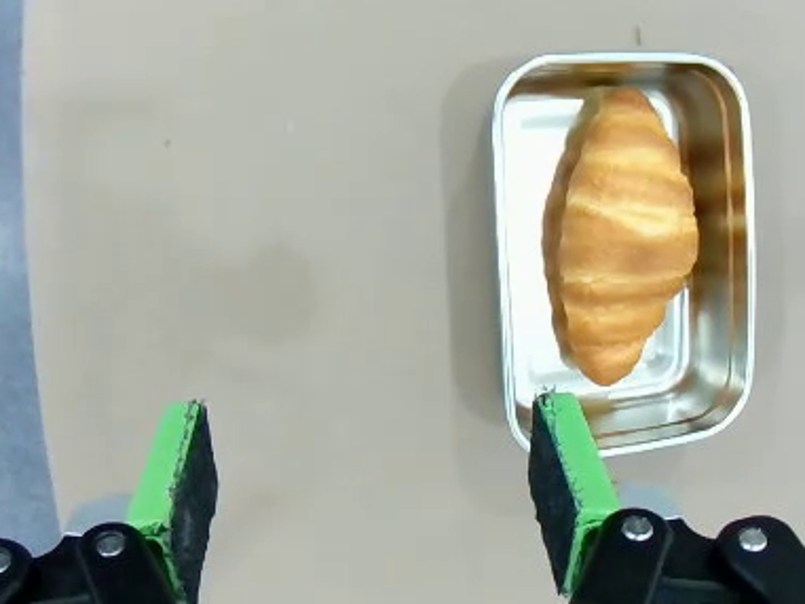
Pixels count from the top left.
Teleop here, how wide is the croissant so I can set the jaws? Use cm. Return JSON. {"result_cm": 7.6}
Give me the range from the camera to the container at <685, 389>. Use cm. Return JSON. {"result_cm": 39.0}
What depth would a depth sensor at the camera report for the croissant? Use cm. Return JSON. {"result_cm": 34.6}
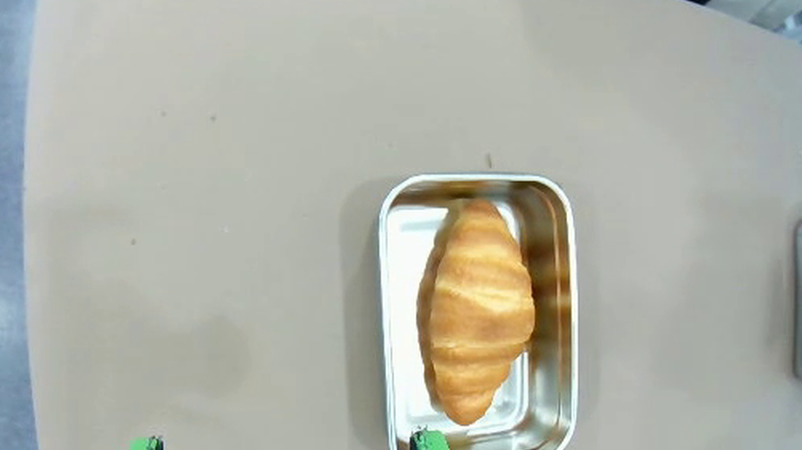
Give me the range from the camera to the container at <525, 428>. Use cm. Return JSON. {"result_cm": 39.1}
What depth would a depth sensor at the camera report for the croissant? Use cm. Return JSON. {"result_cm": 34.6}
